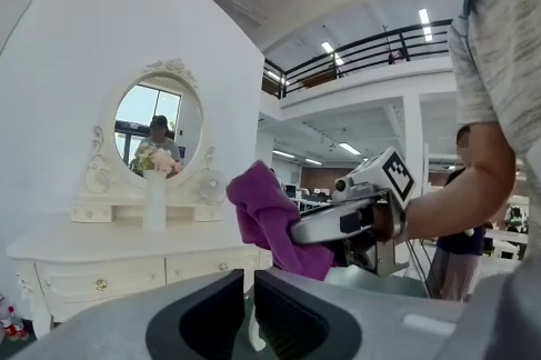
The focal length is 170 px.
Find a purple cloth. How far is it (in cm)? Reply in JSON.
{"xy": [264, 209], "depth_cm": 16.6}
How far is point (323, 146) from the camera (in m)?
4.619
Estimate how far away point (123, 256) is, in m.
0.386
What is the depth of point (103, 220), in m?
0.546
